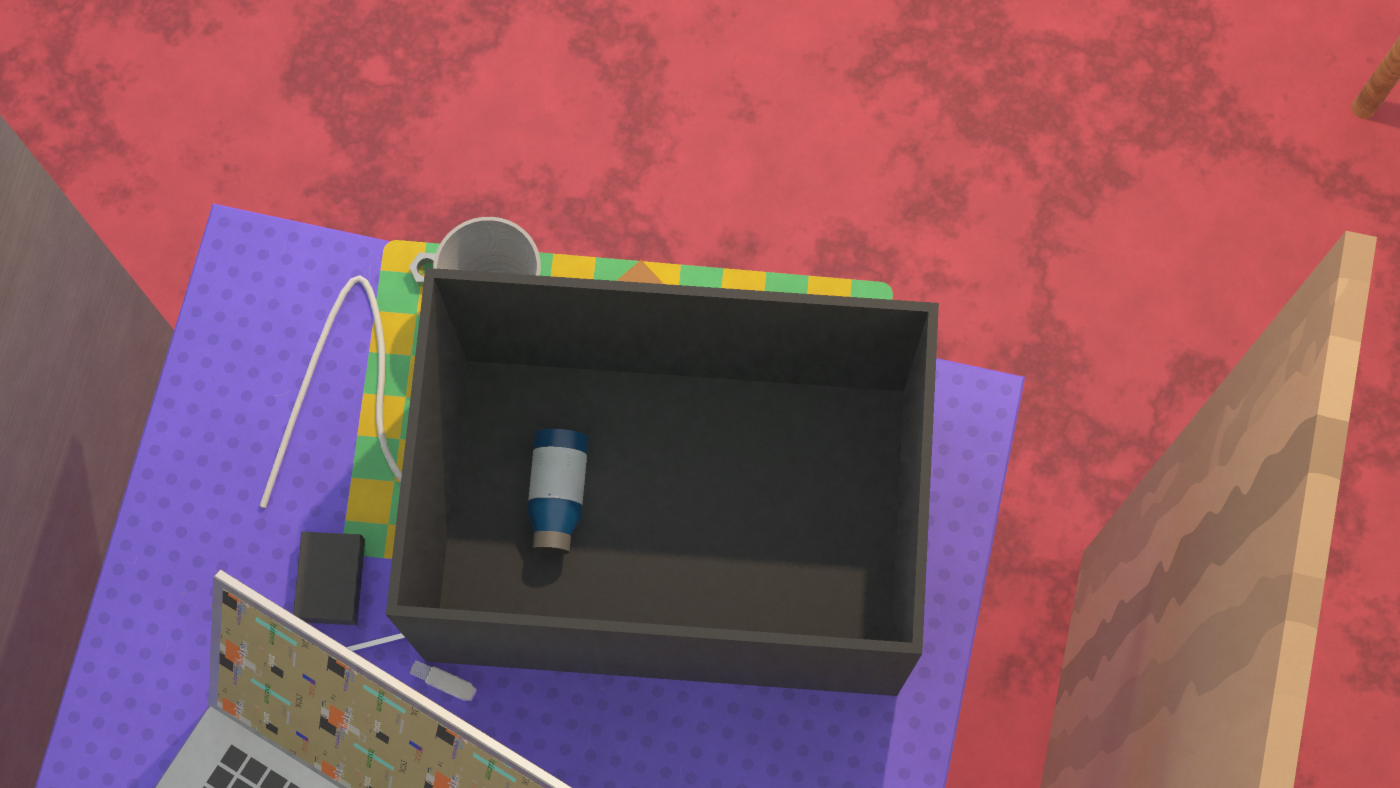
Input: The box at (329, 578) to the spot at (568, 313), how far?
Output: roughly 0.30 meters
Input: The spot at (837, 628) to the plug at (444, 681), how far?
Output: roughly 0.32 meters
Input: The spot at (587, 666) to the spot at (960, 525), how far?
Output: roughly 0.33 meters
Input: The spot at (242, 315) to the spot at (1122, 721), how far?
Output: roughly 0.83 meters
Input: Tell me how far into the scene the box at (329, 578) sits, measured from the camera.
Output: roughly 1.75 meters
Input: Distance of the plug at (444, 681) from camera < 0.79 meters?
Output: no
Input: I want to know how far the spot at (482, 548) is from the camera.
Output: roughly 1.77 meters
